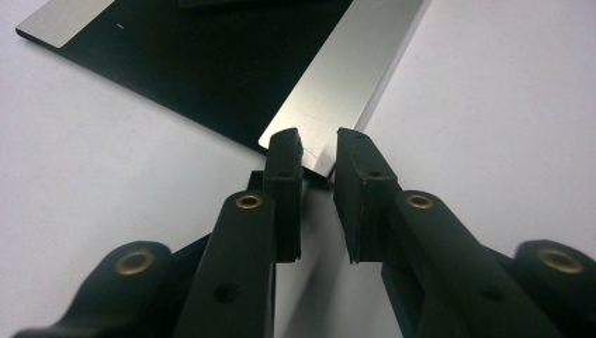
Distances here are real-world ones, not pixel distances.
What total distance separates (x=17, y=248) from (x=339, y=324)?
4.30 inches

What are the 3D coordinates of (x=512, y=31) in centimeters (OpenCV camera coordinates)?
(10.1, -6.5, 14.3)

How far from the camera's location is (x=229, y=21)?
0.461 ft

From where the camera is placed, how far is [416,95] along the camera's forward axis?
128mm

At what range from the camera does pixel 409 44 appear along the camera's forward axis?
140 mm

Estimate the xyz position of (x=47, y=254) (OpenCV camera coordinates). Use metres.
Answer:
(-0.084, 0.028, 0.101)

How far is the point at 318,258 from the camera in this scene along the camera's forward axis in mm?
100

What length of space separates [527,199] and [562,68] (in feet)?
0.230

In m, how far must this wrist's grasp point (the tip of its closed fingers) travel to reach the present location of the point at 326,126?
0.014

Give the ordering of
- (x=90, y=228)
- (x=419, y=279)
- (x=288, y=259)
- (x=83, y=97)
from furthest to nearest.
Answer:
(x=83, y=97) → (x=90, y=228) → (x=288, y=259) → (x=419, y=279)

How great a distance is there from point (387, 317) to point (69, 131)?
0.448 ft

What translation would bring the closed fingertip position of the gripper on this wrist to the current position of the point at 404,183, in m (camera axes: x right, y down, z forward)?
(0.034, 0.010, 0.003)

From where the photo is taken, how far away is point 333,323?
92 mm

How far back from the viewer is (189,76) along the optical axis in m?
0.125

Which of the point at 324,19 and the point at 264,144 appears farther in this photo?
the point at 324,19

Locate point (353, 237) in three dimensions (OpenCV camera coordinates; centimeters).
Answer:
(1.5, 1.8, 8.0)

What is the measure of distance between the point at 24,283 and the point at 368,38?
15.6 centimetres

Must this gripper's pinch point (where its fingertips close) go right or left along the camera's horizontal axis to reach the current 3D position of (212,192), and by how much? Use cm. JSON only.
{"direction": "left", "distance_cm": 3.5}

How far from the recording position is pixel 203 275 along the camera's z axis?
0.172ft

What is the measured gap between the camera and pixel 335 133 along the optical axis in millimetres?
111

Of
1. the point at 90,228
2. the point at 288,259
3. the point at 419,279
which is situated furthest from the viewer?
the point at 90,228

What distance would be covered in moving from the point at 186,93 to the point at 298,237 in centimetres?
8.1

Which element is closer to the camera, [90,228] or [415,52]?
[90,228]

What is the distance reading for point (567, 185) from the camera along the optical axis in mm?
110

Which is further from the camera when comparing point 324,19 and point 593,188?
point 324,19

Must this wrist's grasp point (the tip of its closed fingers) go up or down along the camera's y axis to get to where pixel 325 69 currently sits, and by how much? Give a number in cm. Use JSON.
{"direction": "up", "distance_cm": 3.6}

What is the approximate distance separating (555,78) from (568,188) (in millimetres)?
53
